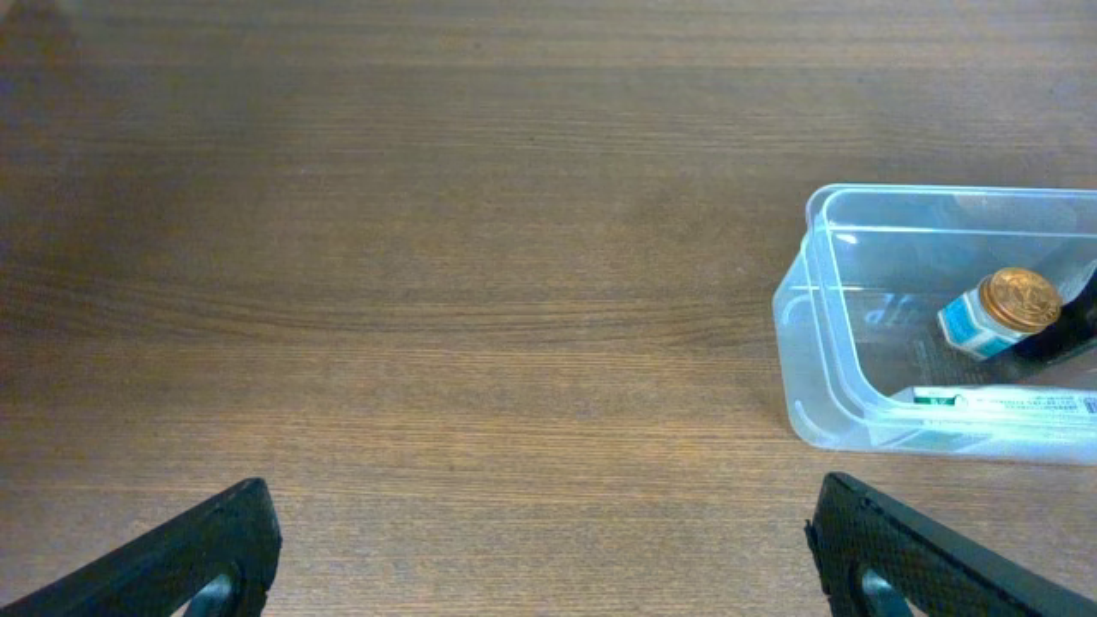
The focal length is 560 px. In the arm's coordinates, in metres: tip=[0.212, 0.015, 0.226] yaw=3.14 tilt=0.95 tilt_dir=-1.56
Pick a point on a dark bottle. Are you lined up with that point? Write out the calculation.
Dark bottle: at (1056, 340)
Going straight down, the gripper lands at: (553, 578)
Offset right in the picture ≈ 0.303 m
Offset up in the picture ≈ 0.128 m
Picture right, in the arm's axes = (cos(yaw), sin(yaw)) = (cos(3.14), sin(3.14)) = (-1.000, 0.002)
Picture up, in the arm's axes = (-sin(yaw), cos(yaw)) = (-0.002, -1.000)
Move = offset right * picture right + offset up * picture up = 0.303 * (-1.000, 0.002) + 0.128 * (-0.002, -1.000) = (-0.303, -0.127) m
Goal = tip + move = (0.212, 0.015) + (-0.303, -0.127) = (-0.091, -0.112) m
Length of the move = sqrt((-0.303)^2 + (-0.127)^2) = 0.329 m
Lined up (within 0.02 m)? 0.329 >= 0.02, so no
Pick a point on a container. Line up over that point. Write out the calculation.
Container: at (904, 245)
Going straight down, the gripper lands at: (553, 578)
Offset right in the picture ≈ 0.209 m
Offset up in the picture ≈ 0.176 m
Picture right, in the arm's axes = (cos(yaw), sin(yaw)) = (cos(3.14), sin(3.14)) = (-1.000, 0.002)
Picture up, in the arm's axes = (-sin(yaw), cos(yaw)) = (-0.002, -1.000)
Move = offset right * picture right + offset up * picture up = 0.209 * (-1.000, 0.002) + 0.176 * (-0.002, -1.000) = (-0.209, -0.176) m
Goal = tip + move = (0.212, 0.015) + (-0.209, -0.176) = (0.003, -0.161) m
Length of the move = sqrt((-0.209)^2 + (-0.176)^2) = 0.273 m
Already lined up (within 0.02 m)? 0.273 >= 0.02, so no
